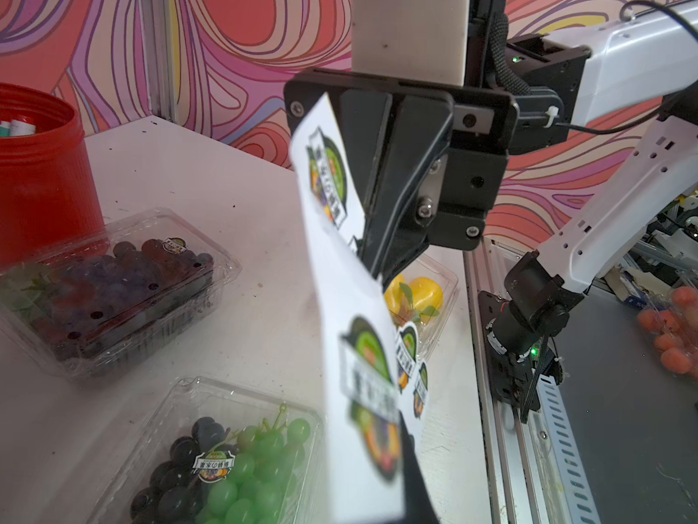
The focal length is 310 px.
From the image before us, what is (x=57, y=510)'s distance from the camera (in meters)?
0.249

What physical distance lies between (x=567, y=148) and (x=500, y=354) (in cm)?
41.8

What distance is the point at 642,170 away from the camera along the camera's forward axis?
30.0 cm

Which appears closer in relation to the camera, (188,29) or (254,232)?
(254,232)

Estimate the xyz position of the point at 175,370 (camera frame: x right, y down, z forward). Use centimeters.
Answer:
(-17.0, 10.1, 33.5)

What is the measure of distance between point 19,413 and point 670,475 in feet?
2.338

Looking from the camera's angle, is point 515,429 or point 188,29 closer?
point 515,429

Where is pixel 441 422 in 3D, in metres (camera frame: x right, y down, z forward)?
(0.111, 0.177, 0.360)

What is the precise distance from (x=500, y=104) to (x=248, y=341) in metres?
0.342

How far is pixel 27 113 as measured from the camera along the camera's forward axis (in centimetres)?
35.0

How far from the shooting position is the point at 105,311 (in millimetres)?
290

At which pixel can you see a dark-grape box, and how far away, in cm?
[101, 292], 30.3 cm

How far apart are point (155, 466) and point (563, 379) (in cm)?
51.7

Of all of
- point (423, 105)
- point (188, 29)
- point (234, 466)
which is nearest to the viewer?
point (423, 105)

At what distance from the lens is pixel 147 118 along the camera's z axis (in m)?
0.678

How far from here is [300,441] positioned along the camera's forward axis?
0.848ft

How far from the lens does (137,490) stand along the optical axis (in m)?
0.259

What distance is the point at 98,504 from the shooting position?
0.256 metres
